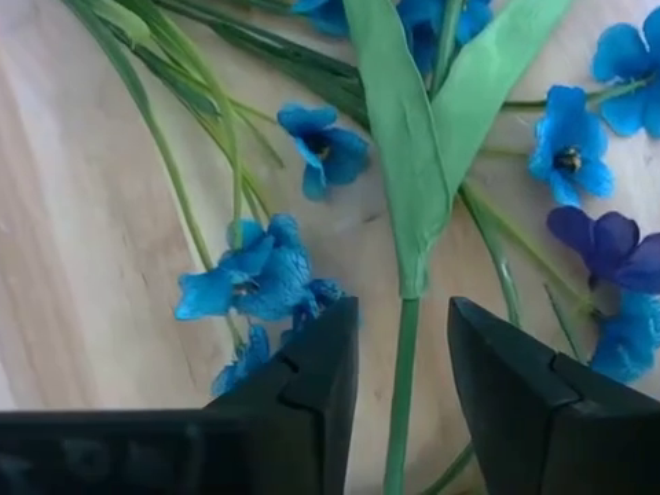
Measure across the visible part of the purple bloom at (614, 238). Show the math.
Real span ~ 1.8 cm
Opposite edges: (608, 279), (619, 213)
Span in the image = sqrt((619 - 608)**2 + (279 - 213)**2) = 67 px
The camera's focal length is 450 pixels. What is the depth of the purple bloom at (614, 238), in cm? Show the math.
Depth = focal length * real span / span in the image = 450 * 1.8 / 67 = 12.1 cm
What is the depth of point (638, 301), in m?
0.119
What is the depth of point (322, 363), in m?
0.071
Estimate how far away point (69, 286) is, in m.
0.144
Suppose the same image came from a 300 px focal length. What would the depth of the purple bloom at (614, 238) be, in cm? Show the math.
Depth = focal length * real span / span in the image = 300 * 1.8 / 67 = 8.1 cm
